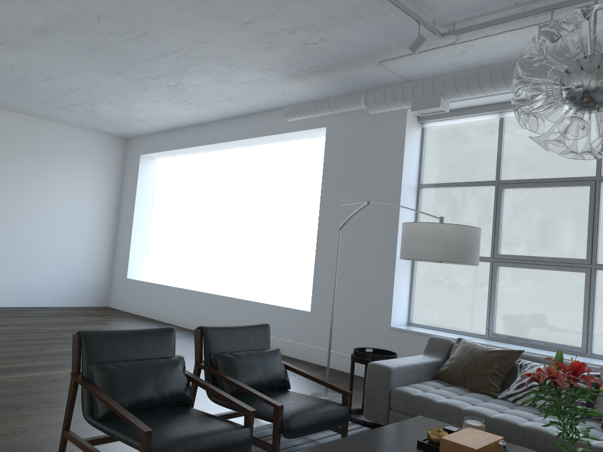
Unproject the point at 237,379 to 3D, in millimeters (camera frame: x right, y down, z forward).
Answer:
(-420, 1009, 3435)

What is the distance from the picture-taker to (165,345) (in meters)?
3.33

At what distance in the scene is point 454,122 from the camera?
5.58 m

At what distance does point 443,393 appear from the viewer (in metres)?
3.50

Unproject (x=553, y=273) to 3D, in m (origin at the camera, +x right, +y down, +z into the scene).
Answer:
(8.41, 1.60, 17.45)

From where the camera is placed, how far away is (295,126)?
6.85 m

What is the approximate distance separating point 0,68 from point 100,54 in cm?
174

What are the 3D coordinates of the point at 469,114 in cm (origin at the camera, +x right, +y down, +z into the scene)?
(174, -115, 539)

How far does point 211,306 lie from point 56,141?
424 cm

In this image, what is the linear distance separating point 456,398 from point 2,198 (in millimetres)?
7986

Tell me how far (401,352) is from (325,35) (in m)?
3.20

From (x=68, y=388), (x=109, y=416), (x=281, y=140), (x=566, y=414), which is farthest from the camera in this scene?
(x=281, y=140)

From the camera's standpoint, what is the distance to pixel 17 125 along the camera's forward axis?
8.69 m

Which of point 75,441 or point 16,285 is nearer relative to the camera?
point 75,441

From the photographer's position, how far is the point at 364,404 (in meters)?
3.67

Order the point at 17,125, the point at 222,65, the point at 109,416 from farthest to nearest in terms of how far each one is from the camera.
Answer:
the point at 17,125 → the point at 222,65 → the point at 109,416

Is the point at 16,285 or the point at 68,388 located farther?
the point at 16,285

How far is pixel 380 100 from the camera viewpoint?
5.05 metres

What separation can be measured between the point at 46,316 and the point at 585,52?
8125 mm

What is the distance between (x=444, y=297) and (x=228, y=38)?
42.3ft

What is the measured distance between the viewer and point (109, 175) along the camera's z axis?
9.84m

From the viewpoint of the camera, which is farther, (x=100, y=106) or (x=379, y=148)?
(x=100, y=106)

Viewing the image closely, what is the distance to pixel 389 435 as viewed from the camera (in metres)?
2.53
